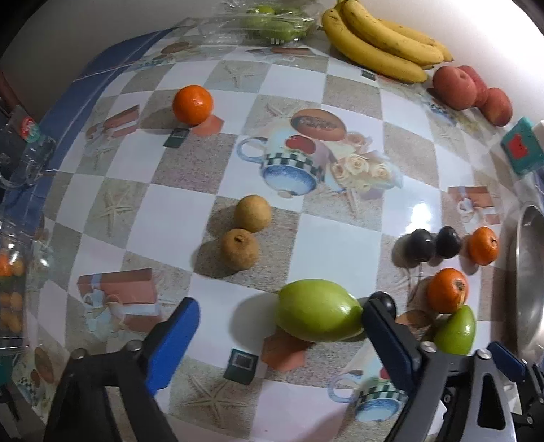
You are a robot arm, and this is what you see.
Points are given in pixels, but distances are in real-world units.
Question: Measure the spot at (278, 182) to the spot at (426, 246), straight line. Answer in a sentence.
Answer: The real-world distance between the spot at (278, 182) and the spot at (426, 246) is approximately 12.6 cm.

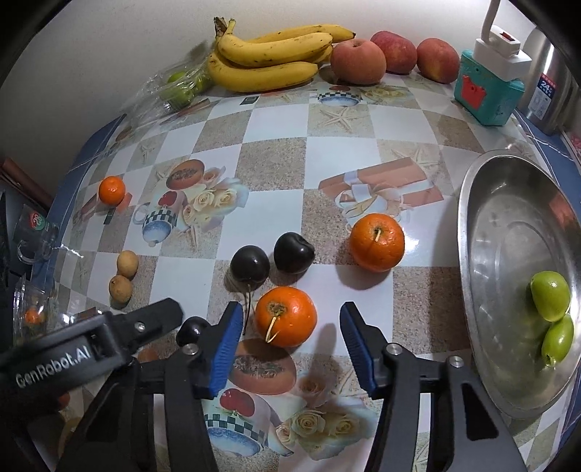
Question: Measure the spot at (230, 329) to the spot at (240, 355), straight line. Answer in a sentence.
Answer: The real-world distance between the spot at (230, 329) and the spot at (240, 355) is approximately 5.8 cm.

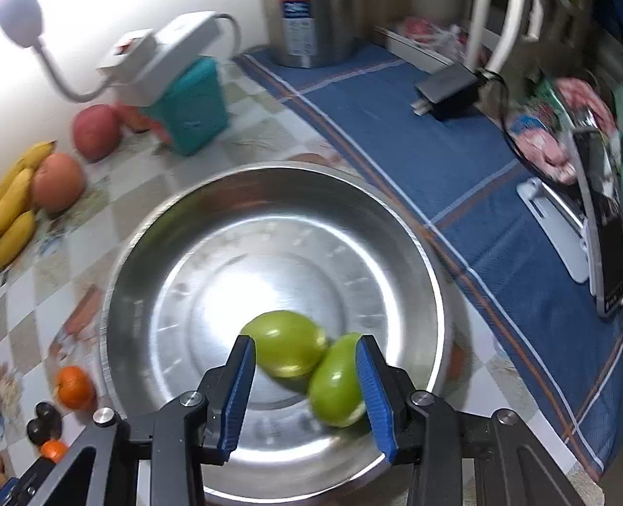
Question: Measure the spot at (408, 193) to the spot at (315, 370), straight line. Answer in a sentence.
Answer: The real-world distance between the spot at (408, 193) and the spot at (315, 370) is approximately 16.3 cm.

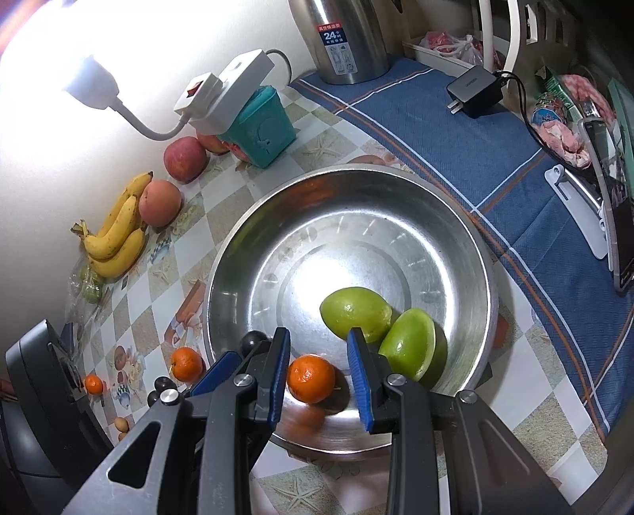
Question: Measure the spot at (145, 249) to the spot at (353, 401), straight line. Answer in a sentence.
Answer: The real-world distance between the spot at (145, 249) and the spot at (353, 401) is approximately 38.4 cm.

